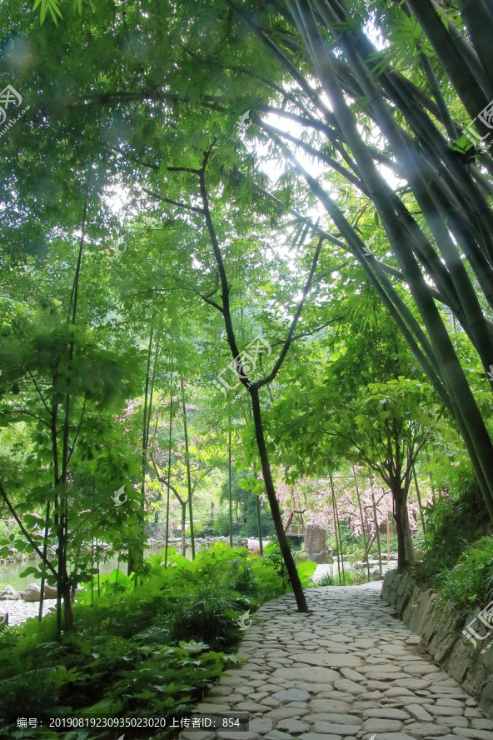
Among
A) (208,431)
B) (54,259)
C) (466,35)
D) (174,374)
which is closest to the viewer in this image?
(466,35)

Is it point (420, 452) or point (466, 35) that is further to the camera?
point (420, 452)

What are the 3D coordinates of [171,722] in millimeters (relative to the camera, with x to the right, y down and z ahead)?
(-283, 1338, 1811)

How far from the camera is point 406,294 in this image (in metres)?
4.40

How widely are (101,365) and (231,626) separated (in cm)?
192

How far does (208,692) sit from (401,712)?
2.83 ft

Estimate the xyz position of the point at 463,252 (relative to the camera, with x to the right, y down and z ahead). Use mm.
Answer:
(655, -356, 1441)

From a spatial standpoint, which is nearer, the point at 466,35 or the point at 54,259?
the point at 466,35

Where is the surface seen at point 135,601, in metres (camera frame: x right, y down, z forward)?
(-0.77, 1.60, 3.31)

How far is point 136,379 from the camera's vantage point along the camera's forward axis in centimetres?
277

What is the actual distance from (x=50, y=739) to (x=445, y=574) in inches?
96.5

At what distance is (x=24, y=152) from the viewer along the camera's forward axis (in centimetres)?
304

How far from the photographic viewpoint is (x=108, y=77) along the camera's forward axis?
289 centimetres

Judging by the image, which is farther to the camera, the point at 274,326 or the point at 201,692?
the point at 274,326

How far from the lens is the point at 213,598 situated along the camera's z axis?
306 centimetres

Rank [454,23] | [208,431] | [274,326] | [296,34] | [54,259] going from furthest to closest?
[208,431], [274,326], [54,259], [296,34], [454,23]

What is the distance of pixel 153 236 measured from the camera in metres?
4.47

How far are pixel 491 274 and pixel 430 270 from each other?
0.17m

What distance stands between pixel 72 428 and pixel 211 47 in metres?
2.22

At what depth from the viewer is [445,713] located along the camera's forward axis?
75.1 inches

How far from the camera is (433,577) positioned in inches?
135

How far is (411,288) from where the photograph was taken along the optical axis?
1.35 meters

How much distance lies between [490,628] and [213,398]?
4.35 metres
